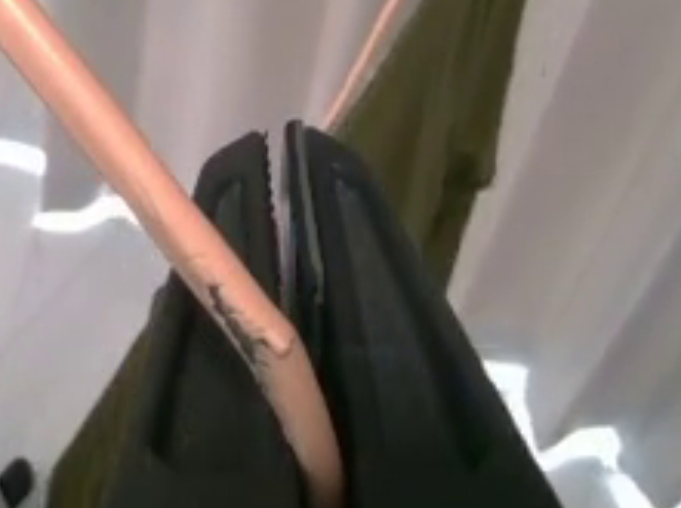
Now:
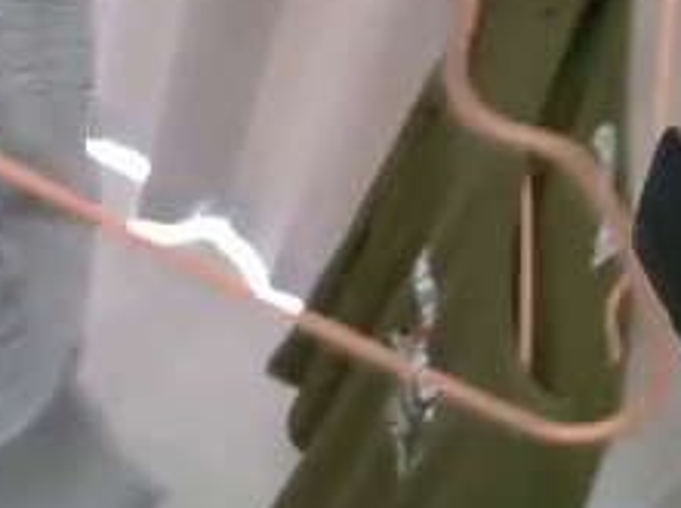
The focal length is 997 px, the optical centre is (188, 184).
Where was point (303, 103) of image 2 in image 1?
[182, 69]
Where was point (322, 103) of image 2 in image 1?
[200, 67]
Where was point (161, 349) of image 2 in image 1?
[83, 340]
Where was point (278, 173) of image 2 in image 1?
[171, 144]
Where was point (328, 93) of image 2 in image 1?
[204, 57]
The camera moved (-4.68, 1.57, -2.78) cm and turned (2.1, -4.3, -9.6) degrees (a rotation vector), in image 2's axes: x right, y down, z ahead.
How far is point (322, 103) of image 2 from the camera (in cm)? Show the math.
In image 1: (200, 67)
Lens distortion: small
With the camera's turn undone = (200, 67) rotated by (-2.1, 4.3, 9.6) degrees = (291, 113)
Disparity in x = 291 - 322 = -31 px
Pixels from centre = 291 - 188 = 103 px
Depth = (focal length · move right - pixels from centre · move ahead) / disparity = (997 · (-4.68) - 103 · (-2.78)) / (-31) = (-4665.96 - (-286.34)) / (-31) = -4379.62 / (-31) = 141.3 cm
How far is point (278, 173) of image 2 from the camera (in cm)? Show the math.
In image 1: (171, 144)
Lens distortion: small
With the camera's turn undone = (171, 144) rotated by (-2.1, 4.3, 9.6) degrees = (249, 184)
Disparity in x = 249 - 278 = -29 px
Pixels from centre = 249 - 188 = 61 px
Depth = (focal length · move right - pixels from centre · move ahead) / disparity = (997 · (-4.68) - 61 · (-2.78)) / (-29) = (-4665.96 - (-169.58)) / (-29) = -4496.38 / (-29) = 155.0 cm
